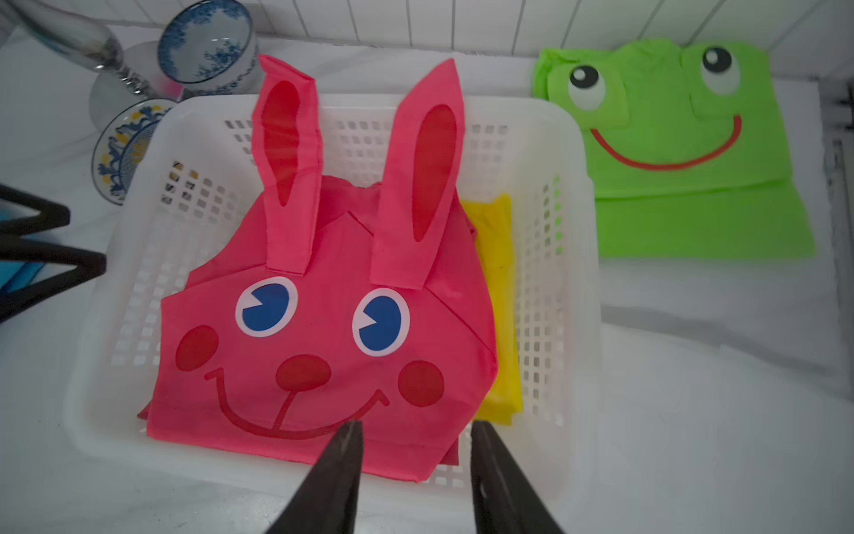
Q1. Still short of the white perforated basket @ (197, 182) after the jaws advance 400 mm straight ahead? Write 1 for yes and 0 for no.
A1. 0

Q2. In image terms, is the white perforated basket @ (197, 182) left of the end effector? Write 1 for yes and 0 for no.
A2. 1

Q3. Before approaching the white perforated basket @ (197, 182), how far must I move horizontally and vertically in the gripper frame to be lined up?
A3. left 209 mm / up 29 mm

